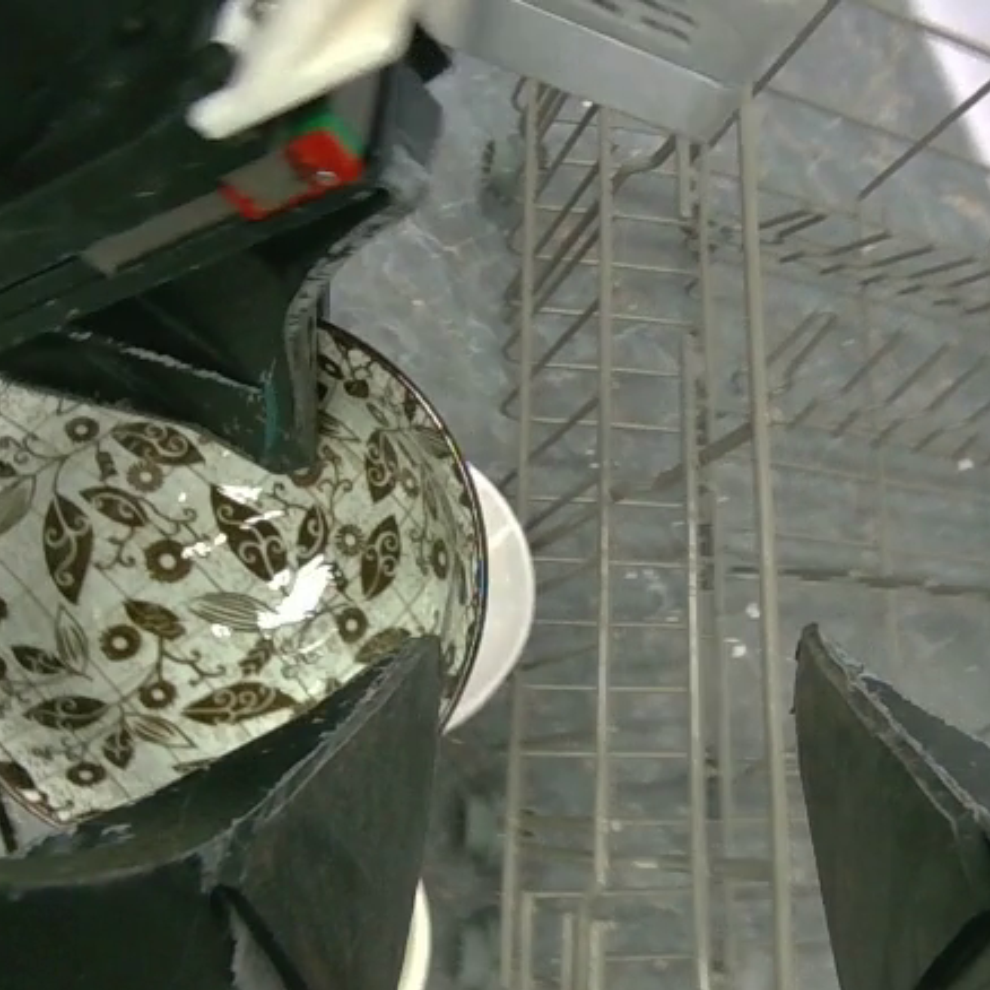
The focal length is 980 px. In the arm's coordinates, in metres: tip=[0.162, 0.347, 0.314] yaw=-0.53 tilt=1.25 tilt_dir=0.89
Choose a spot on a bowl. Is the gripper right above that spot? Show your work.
Bowl: at (170, 588)
Where the gripper would land: (323, 795)
Error right in the image ≈ -0.065 m
Error up in the image ≈ 0.035 m
Image right, in the arm's axes = (cos(yaw), sin(yaw)) = (cos(-0.53), sin(-0.53)) = (0.863, -0.506)
Image up, in the arm's axes = (-sin(yaw), cos(yaw)) = (0.506, 0.863)
Move = error right × image right + error up × image up = -0.065 × (0.863, -0.506) + 0.035 × (0.506, 0.863) = (-0.038, 0.063) m
New position = tip + move = (0.162, 0.347) + (-0.038, 0.063) = (0.124, 0.410) m
Distance to move = √((-0.038)² + 0.063²) = 0.074 m
Lined up (within 0.02 m)? 0.074 ≥ 0.02, so no
